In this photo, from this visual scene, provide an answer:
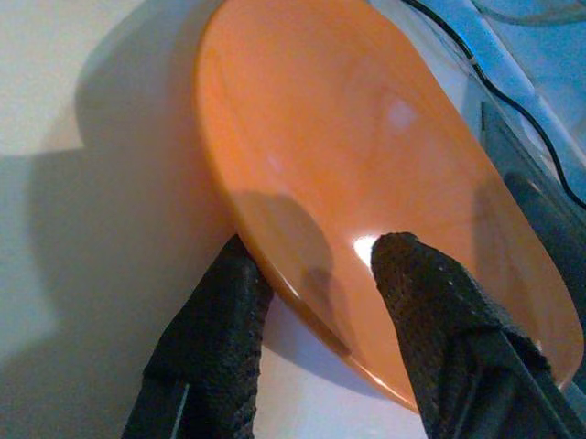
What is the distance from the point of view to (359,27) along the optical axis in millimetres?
205

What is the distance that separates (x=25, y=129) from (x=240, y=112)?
0.178 ft

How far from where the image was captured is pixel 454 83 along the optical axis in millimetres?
352

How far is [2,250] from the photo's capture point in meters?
0.072

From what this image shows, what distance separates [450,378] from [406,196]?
13.0 centimetres

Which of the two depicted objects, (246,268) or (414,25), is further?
(414,25)

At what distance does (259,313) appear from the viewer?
76 mm

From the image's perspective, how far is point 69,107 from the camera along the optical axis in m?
0.093

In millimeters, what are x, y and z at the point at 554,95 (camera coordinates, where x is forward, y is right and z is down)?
(440, 310, -148)

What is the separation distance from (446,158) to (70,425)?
0.727 ft

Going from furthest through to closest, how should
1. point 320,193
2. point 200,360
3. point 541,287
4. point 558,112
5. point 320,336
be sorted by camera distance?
point 558,112 → point 541,287 → point 320,193 → point 320,336 → point 200,360

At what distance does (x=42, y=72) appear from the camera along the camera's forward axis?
92 millimetres

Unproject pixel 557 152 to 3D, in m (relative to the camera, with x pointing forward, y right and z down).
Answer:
(0.470, 0.335, -0.086)

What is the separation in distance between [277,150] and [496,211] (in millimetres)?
174

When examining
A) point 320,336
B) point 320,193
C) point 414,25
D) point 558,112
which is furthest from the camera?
point 558,112

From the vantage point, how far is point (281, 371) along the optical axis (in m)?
0.094

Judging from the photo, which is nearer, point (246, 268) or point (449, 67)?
point (246, 268)

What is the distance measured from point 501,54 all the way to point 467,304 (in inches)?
17.96

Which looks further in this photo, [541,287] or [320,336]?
[541,287]

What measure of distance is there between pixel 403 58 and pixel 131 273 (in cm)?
21.0

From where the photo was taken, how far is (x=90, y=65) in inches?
3.98

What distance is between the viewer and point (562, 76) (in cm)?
42.5

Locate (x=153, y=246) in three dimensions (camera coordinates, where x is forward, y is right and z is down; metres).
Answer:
(0.087, -0.033, 0.006)
